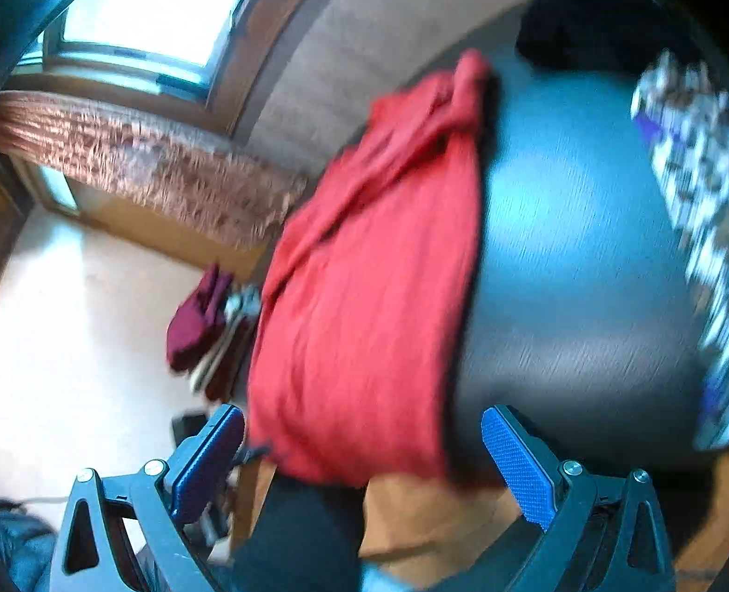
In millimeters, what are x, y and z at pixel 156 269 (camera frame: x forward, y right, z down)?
(1397, -1285, -191)

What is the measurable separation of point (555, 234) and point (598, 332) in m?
0.05

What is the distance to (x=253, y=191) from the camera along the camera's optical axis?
0.84 meters

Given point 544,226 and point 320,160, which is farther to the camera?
point 320,160

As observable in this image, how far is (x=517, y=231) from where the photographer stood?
0.12 metres

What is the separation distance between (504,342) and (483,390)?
0.074 ft

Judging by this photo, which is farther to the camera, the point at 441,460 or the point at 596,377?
the point at 441,460

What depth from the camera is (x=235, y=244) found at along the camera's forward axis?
1.09 meters

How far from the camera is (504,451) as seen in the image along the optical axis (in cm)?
8.0

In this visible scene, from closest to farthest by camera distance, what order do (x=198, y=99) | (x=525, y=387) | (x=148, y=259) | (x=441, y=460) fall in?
(x=525, y=387)
(x=441, y=460)
(x=198, y=99)
(x=148, y=259)

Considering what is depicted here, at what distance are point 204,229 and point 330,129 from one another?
0.66 meters

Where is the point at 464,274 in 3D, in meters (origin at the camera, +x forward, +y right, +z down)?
(0.132, 0.049, -0.011)

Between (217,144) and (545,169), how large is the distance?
906mm

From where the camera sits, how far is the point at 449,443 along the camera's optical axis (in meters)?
0.12

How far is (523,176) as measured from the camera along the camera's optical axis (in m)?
0.12

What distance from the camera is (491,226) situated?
13.3 cm

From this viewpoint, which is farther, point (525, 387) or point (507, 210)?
point (507, 210)

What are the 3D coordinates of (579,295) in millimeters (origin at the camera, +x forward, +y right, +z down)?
(83, 80, -2)

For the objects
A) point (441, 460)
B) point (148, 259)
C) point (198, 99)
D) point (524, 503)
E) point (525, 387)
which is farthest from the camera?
point (148, 259)

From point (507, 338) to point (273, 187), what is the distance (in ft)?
2.87

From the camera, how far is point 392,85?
1.907 feet

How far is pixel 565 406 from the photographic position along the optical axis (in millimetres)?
75
